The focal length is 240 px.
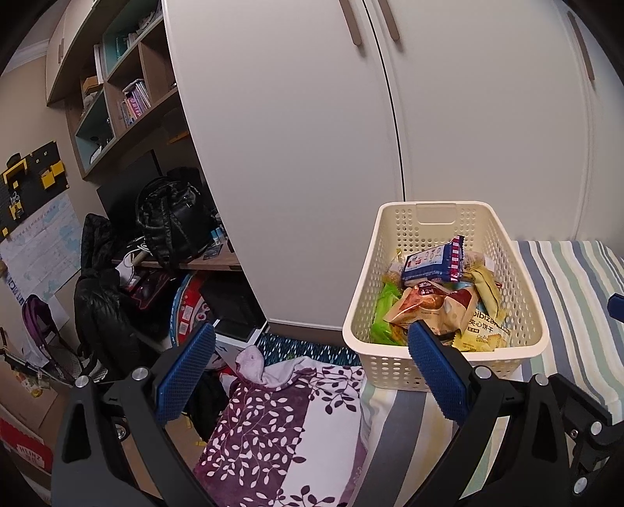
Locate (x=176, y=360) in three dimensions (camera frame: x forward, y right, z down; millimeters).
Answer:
(73, -49, 39)

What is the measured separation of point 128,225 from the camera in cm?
109.0

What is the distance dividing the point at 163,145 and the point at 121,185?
0.31 m

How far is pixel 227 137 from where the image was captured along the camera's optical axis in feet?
1.47

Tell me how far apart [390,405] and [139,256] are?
1.15 meters

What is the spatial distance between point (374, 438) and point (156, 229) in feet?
2.78

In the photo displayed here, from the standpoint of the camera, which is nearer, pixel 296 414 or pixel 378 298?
pixel 378 298

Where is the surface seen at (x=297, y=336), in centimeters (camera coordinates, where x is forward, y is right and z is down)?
(78.2, -3.9, 27.3)

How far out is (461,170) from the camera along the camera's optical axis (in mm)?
340

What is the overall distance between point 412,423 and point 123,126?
1.40 m

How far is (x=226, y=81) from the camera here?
0.37m

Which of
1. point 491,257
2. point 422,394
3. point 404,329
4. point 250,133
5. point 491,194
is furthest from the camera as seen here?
point 250,133

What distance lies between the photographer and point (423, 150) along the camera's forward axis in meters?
0.35

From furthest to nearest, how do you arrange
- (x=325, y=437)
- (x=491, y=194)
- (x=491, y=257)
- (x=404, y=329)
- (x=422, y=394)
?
(x=325, y=437), (x=491, y=194), (x=491, y=257), (x=404, y=329), (x=422, y=394)

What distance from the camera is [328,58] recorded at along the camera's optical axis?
30.1 cm

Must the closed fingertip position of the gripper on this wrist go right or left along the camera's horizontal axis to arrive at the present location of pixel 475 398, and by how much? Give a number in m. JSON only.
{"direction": "right", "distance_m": 0.053}

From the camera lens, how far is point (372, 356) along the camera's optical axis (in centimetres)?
18.7

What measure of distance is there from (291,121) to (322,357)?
2.147 feet

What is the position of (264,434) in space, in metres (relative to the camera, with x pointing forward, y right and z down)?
(0.520, -0.124, 0.492)

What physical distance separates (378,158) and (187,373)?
1.355ft

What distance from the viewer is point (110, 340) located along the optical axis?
644mm

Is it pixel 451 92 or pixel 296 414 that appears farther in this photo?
pixel 296 414

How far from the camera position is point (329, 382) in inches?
24.49

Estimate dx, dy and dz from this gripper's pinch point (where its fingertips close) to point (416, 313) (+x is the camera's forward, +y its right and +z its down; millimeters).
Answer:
(104, 115, 27)

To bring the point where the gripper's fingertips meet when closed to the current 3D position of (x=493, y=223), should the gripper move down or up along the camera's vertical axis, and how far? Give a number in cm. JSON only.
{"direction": "up", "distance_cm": 8.3}

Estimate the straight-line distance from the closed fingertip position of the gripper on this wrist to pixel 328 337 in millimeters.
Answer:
641

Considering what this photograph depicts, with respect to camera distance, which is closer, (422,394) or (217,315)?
(422,394)
